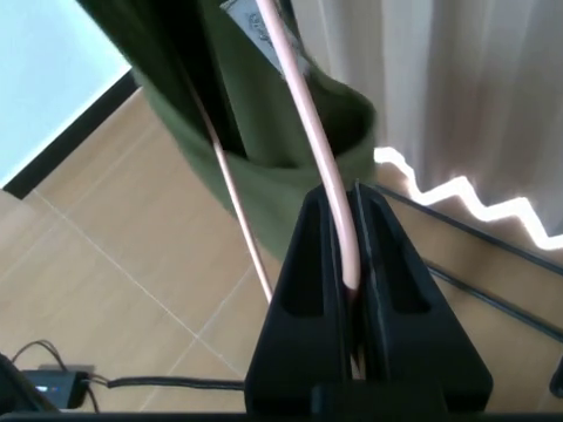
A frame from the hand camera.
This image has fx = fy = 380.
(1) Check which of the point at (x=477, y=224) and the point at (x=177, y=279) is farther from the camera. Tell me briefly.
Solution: That would be the point at (x=177, y=279).
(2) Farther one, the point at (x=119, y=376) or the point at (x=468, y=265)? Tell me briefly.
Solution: The point at (x=119, y=376) is more distant.
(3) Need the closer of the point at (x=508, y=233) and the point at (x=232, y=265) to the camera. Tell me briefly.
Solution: the point at (x=508, y=233)
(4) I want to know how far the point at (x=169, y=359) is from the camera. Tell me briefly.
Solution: Close to 118.5 centimeters.
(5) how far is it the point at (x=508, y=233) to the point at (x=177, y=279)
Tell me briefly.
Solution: About 104.1 centimeters apart.
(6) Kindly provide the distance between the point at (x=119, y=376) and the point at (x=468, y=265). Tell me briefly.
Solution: I'd say 109.4 centimeters.
